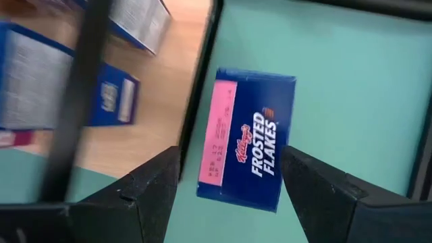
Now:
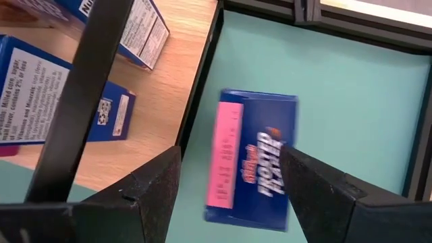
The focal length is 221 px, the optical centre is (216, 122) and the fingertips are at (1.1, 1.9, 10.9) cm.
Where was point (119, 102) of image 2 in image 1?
[123, 87]
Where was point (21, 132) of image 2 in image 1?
[33, 118]
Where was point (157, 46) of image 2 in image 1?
[159, 30]
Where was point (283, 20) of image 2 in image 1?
out of view
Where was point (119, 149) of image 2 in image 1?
[128, 135]
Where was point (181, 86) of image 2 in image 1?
[184, 69]
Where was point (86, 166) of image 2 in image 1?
[97, 152]
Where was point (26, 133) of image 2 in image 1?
[38, 119]
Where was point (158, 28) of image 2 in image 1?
[158, 11]
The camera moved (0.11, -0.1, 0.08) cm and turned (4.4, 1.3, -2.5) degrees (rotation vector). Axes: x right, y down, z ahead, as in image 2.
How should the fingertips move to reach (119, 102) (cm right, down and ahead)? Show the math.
In image 1: (123, 87)
Lens distortion: small
With the camera's turn undone = (123, 87) rotated by (-4.4, -1.3, 2.5) degrees = (119, 100)
Disparity in y = 100 − 102 = -2 px, too small to triangulate
Estimated depth ≈ 17.5 cm
Right of the camera = (x − centre x) × depth / focal length = (119 − 216) × 17.5 / 221 = -7.7 cm
Down from the camera = (y − centre y) × depth / focal length = (102 − 122) × 17.5 / 221 = -1.6 cm
Offset = (right, down, depth) − fingertips = (-7.7, -1.6, 17.5) − (1.1, 1.9, 10.9) = (-8.8, -3.5, 6.6) cm
Between the fingers? no
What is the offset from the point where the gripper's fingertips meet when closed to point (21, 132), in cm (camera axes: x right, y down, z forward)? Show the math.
In image 1: (33, 118)
Lens distortion: small
With the camera's turn undone = (33, 118) rotated by (-4.4, -1.3, 2.5) degrees = (24, 127)
Disparity in y = 127 − 132 = -5 px, too small to triangulate
Estimated depth ≈ 11.0 cm
Right of the camera ≈ -9.9 cm
Down from the camera ≈ 0.5 cm
Offset = (right, down, depth) − fingertips = (-9.9, 0.5, 11.0) − (1.1, 1.9, 10.9) = (-11.0, -1.4, 0.1) cm
Between the fingers? no
